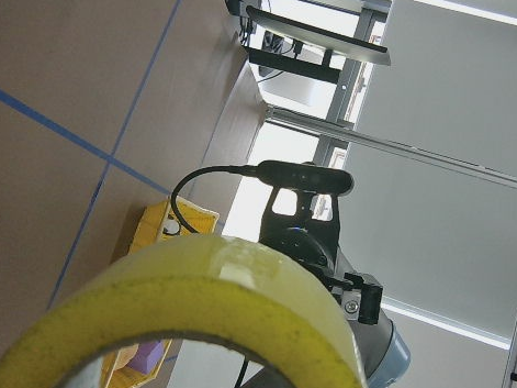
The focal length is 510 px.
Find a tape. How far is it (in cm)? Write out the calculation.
Location: (228, 292)
Edges: (25, 333), (351, 333)
Size in pixels = 351 - 25 = 326 px
Real size ≈ 8.4 cm
Depth = focal length * real size / size in pixels = 510 * 8.4 / 326 = 13.1 cm
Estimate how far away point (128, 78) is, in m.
0.774
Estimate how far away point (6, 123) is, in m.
0.553
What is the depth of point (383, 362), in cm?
57.2
